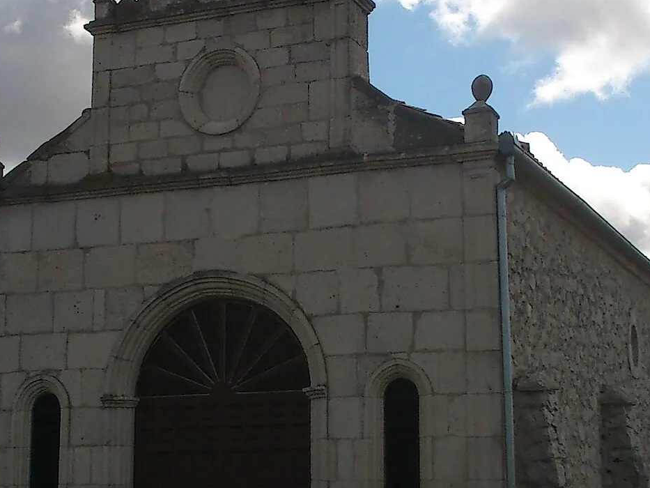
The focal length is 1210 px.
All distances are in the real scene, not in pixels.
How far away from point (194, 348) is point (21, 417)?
249 cm

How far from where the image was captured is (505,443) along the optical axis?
13.1 meters

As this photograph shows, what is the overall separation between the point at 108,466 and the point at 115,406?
73 cm

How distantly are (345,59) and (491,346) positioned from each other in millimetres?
3961

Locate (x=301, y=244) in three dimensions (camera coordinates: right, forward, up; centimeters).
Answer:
(-28, 1438, 0)

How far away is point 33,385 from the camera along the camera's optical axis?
15540 millimetres

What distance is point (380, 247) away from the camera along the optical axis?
45.8ft

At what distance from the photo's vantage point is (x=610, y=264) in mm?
19949

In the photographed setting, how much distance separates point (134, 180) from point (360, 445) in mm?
4510

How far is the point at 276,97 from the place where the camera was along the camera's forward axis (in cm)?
1497

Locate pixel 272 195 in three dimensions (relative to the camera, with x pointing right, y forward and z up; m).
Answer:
(-0.64, 14.65, 0.59)

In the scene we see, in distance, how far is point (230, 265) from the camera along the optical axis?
14.7 meters

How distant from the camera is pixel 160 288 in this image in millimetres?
15040

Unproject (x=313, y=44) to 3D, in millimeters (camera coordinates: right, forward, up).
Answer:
(-144, 14847, 2440)

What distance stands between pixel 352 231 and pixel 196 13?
372cm

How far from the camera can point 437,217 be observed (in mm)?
13752

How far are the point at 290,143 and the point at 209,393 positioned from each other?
3224 millimetres

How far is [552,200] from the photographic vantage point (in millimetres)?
16041
